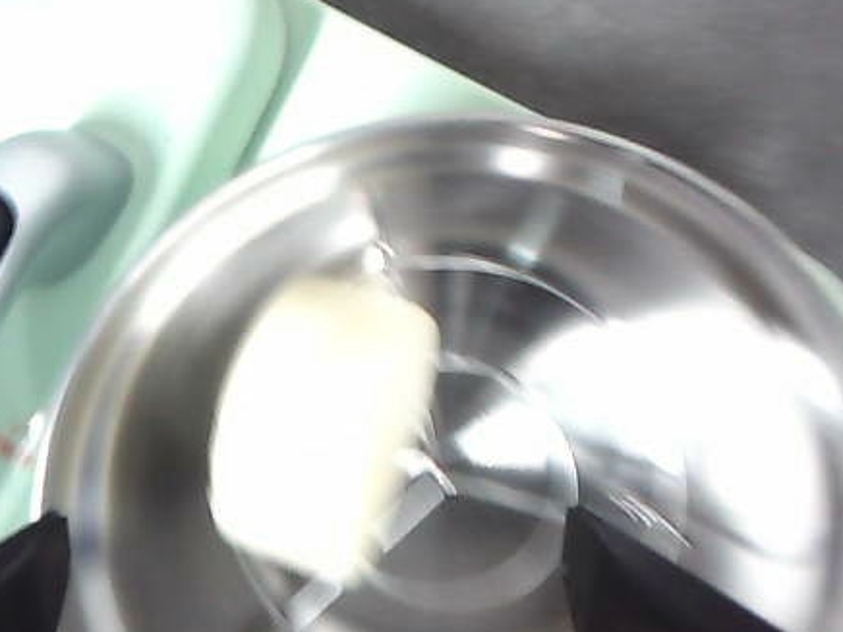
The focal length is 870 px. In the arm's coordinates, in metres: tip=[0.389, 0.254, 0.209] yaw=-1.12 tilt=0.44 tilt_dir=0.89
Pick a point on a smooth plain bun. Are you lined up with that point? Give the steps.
Smooth plain bun: at (319, 420)
Where the gripper would land: (373, 480)
Gap right in the picture ~ -0.010 m
Gap up in the picture ~ 0.012 m
Picture right, in the arm's axes = (cos(yaw), sin(yaw)) = (cos(-1.12), sin(-1.12)) = (0.436, -0.900)
Picture up, in the arm's axes = (-sin(yaw), cos(yaw)) = (0.900, 0.436)
Move = gap right * picture right + gap up * picture up = -0.010 * (0.436, -0.900) + 0.012 * (0.900, 0.436) = (0.006, 0.014) m
Target = tip + move = (0.389, 0.254) + (0.006, 0.014) = (0.395, 0.268) m
Distance to move = sqrt(0.006**2 + 0.014**2) = 0.015 m
Lined up (within 0.02 m)? 0.015 < 0.02, so yes
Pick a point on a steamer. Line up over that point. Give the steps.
Steamer: at (455, 470)
Where the gripper would land: (373, 480)
Gap right in the picture ~ 0.016 m
Gap up in the picture ~ -0.001 m
Picture right, in the arm's axes = (cos(yaw), sin(yaw)) = (cos(-1.12), sin(-1.12)) = (0.436, -0.900)
Picture up, in the arm's axes = (-sin(yaw), cos(yaw)) = (0.900, 0.436)
Move = gap right * picture right + gap up * picture up = 0.016 * (0.436, -0.900) + (-0.001) * (0.900, 0.436) = (0.006, -0.015) m
Target = tip + move = (0.389, 0.254) + (0.006, -0.015) = (0.395, 0.239) m
Distance to move = sqrt(0.006**2 + (-0.015)**2) = 0.016 m
Already lined up (within 0.02 m)? 0.016 < 0.02, so yes
